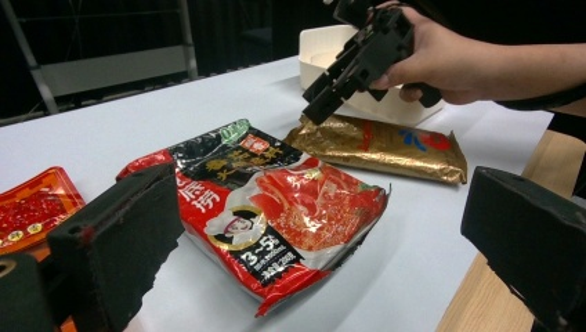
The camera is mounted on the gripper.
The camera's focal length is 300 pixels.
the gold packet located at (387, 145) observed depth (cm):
32.2
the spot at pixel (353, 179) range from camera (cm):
25.9
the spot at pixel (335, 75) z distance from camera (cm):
35.3
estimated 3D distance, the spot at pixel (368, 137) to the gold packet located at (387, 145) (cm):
2.3
